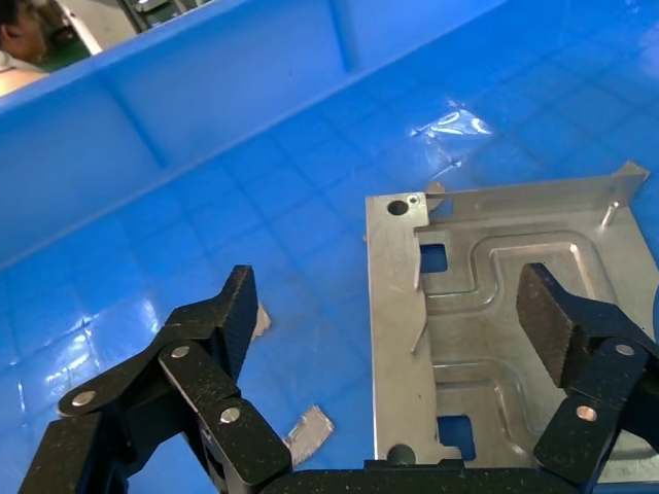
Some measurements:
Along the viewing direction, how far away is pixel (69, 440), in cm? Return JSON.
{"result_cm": 8.6}
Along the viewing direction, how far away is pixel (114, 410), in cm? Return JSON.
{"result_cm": 9.8}
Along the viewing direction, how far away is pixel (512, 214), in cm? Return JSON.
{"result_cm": 19.8}
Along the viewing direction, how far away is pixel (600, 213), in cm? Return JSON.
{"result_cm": 19.1}
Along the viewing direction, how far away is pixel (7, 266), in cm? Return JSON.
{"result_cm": 25.1}
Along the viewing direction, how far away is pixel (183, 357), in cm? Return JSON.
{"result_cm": 10.9}
